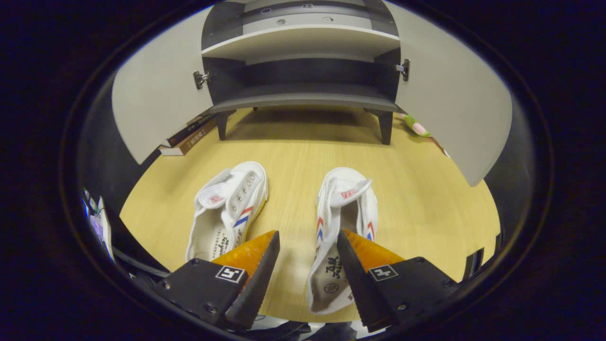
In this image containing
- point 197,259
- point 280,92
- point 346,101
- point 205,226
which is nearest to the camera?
point 197,259

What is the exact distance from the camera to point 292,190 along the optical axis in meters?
0.263

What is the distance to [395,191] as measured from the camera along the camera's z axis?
0.799 feet

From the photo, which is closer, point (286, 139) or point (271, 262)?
point (271, 262)

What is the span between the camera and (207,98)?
0.903 ft

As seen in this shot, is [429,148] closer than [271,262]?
No

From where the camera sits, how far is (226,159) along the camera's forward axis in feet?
1.094

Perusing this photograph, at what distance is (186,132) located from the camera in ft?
1.206

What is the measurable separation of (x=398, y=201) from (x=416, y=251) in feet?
0.355

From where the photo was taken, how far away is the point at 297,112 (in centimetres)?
50.7

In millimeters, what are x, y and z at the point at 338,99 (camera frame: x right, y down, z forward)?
(70, -173, 267)

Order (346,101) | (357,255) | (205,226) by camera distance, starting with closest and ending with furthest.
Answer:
(357,255) < (205,226) < (346,101)

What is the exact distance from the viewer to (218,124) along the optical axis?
357mm

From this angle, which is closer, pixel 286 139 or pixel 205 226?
pixel 205 226

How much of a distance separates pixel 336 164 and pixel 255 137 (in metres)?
0.243

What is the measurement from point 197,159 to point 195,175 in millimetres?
74

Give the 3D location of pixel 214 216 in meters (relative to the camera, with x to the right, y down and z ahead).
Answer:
(-0.122, 0.064, 0.170)

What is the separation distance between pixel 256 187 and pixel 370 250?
181mm

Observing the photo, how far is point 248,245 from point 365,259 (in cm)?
9.7

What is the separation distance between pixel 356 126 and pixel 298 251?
409 millimetres

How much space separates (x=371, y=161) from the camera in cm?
30.6

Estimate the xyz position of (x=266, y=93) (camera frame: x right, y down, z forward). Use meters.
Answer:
(-0.101, -0.244, 0.339)

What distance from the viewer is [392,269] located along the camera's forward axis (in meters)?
0.061
